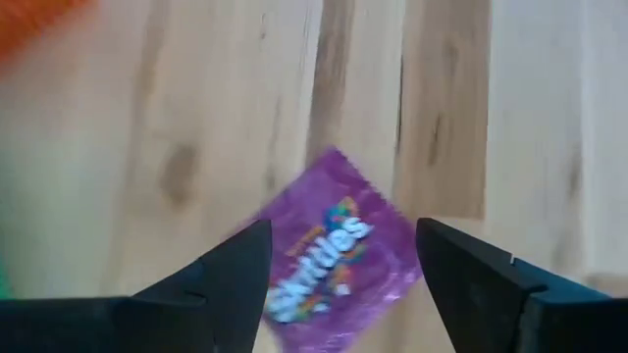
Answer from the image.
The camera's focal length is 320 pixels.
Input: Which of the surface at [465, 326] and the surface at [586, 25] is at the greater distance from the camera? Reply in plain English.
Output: The surface at [586, 25] is further away.
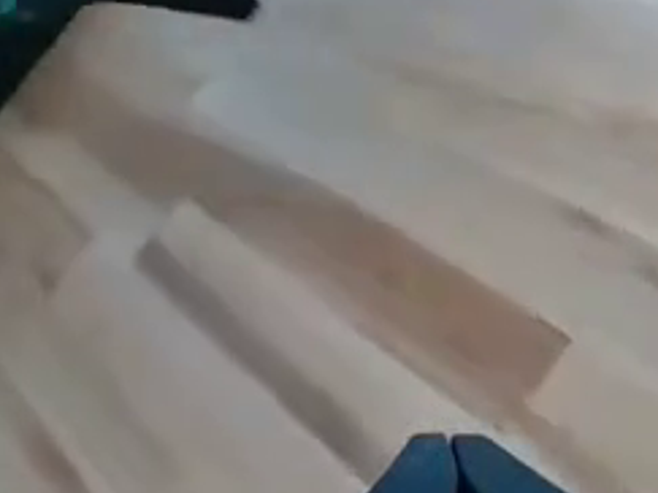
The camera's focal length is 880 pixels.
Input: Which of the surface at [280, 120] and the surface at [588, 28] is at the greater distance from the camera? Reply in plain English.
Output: The surface at [280, 120] is further away.
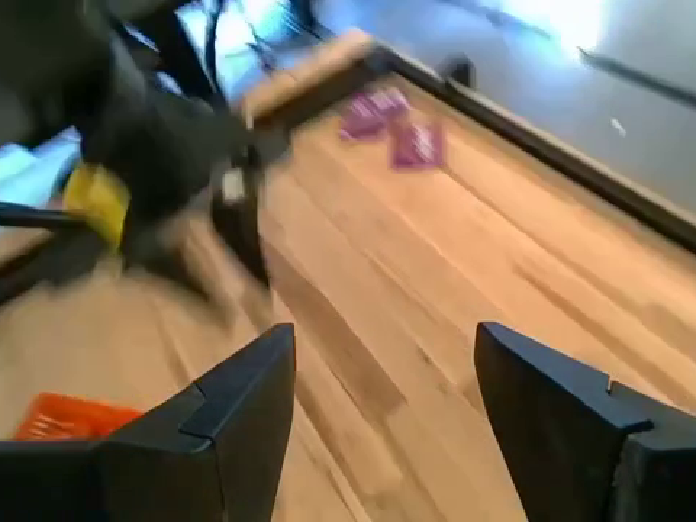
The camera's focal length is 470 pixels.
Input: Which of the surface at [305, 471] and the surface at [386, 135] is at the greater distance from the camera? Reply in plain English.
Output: The surface at [386, 135] is further away.
